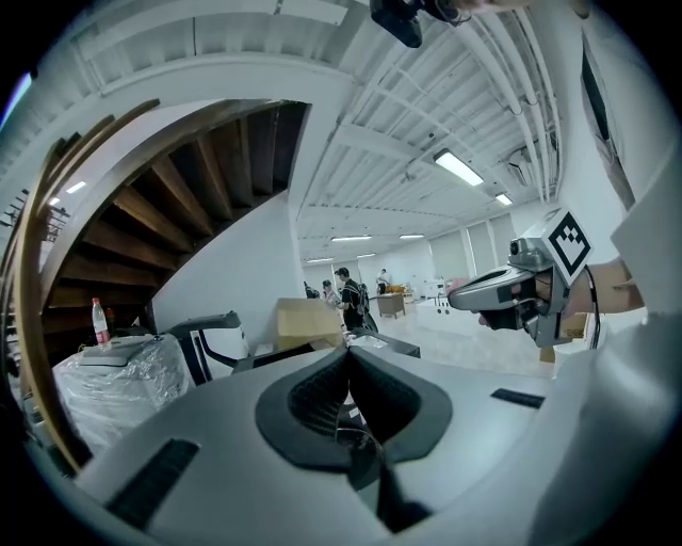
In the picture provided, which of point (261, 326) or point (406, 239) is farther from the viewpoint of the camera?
point (406, 239)

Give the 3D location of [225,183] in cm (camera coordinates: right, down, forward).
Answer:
(-103.2, -75.7, 112.1)

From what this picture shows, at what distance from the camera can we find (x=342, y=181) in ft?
7.04

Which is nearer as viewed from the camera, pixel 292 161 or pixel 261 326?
pixel 292 161

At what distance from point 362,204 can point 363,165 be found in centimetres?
111.2

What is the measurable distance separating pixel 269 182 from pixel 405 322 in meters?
4.44

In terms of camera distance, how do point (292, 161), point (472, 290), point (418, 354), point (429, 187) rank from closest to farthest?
point (472, 290) < point (418, 354) < point (292, 161) < point (429, 187)

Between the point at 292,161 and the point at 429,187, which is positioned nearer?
the point at 292,161

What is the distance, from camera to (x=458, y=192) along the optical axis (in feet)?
8.90

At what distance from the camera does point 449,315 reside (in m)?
2.98

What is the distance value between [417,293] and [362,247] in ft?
8.02

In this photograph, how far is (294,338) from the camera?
1199 millimetres

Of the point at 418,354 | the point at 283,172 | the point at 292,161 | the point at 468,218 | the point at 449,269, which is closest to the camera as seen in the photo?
the point at 418,354

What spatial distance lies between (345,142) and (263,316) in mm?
1955

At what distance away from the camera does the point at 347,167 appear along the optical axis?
184.6 centimetres

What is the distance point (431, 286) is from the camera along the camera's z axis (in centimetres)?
488.6

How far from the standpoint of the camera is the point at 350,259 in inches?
228.08

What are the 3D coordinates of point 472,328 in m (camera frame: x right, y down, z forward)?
(2.519, 1.147, 2.541)

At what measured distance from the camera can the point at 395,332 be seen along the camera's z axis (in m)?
3.72

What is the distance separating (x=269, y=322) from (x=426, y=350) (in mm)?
2659

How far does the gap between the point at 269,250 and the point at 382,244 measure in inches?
164.21

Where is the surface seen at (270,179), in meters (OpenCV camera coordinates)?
(-0.763, -0.946, 1.462)

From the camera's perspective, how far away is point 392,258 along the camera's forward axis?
225.04 inches
